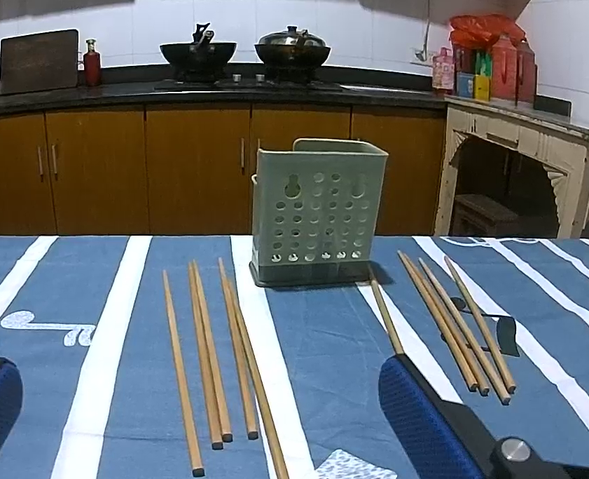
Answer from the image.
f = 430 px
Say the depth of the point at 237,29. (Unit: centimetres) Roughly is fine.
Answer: It's roughly 189 centimetres from the lens.
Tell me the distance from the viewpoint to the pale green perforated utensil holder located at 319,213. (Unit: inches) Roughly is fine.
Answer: About 17 inches.
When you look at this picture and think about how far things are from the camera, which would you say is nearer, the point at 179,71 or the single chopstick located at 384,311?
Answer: The single chopstick located at 384,311, by the look of it.
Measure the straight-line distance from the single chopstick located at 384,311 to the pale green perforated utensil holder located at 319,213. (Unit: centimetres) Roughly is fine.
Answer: 12 centimetres
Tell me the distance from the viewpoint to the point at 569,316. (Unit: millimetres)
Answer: Approximately 438 millimetres.
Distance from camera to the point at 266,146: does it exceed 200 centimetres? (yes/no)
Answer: no
